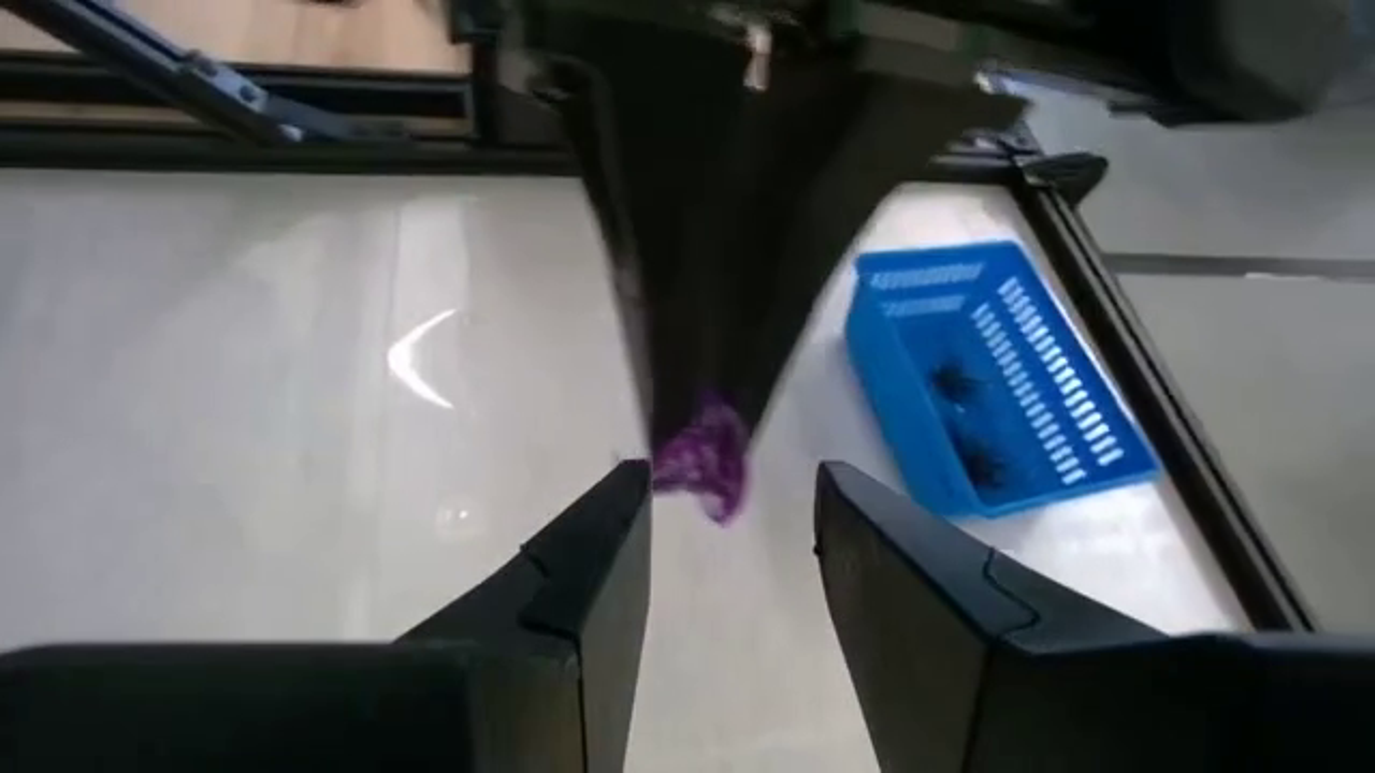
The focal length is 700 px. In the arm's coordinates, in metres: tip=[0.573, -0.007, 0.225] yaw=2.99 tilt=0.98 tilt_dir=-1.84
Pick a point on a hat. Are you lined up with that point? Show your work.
Hat: at (703, 464)
Spot straight below the gripper: (624, 730)
Gap right in the picture ~ -0.006 m, after correcting for the viewing angle (in raw pixels, the point is right of the landing spot)
Gap up in the picture ~ 0.011 m
Picture right, in the arm's axes = (cos(yaw), sin(yaw)) = (cos(2.99), sin(2.99)) = (-0.989, 0.151)
Picture up, in the arm's axes = (-sin(yaw), cos(yaw)) = (-0.151, -0.989)
Move = gap right * picture right + gap up * picture up = -0.006 * (-0.989, 0.151) + 0.011 * (-0.151, -0.989) = (0.004, -0.012) m
Target = tip + move = (0.573, -0.007) + (0.004, -0.012) = (0.577, -0.019) m
Distance to move = sqrt(0.004**2 + (-0.012)**2) = 0.013 m
Lined up (within 0.02 m)? 0.013 < 0.02, so yes
